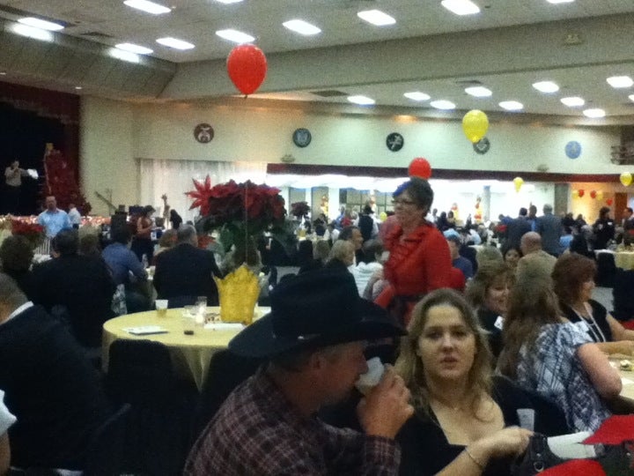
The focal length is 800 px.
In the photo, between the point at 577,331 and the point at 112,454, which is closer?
the point at 112,454

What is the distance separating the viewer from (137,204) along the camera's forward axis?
60.6ft

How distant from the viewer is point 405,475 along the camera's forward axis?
2.29 metres

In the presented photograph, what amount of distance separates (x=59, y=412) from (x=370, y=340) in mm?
1847

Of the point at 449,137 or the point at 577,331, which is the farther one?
the point at 449,137

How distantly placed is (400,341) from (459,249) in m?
6.10

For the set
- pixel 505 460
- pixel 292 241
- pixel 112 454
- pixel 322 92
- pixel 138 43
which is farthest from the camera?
pixel 322 92

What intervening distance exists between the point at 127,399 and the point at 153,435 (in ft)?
0.86

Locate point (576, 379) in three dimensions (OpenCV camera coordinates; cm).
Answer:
(104, 57, 319)

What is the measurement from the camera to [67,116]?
666 inches

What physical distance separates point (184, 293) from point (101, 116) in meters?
12.1

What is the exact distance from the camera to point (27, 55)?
13570 millimetres

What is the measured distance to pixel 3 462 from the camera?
2.47 meters

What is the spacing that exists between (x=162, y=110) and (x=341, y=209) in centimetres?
556

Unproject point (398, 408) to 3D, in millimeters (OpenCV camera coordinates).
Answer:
(167, 350, 1635)

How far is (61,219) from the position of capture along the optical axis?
1234 centimetres

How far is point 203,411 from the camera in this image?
3.86 meters

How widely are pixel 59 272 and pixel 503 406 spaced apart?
12.9 ft

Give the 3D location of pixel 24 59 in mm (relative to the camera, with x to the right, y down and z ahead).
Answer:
(-5005, -3048, 13602)

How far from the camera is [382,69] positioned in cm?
1427

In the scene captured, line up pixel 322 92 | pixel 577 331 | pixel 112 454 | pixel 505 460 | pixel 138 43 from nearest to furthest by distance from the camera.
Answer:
pixel 505 460 < pixel 112 454 < pixel 577 331 < pixel 138 43 < pixel 322 92

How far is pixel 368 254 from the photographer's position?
27.3 feet

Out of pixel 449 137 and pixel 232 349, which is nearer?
pixel 232 349
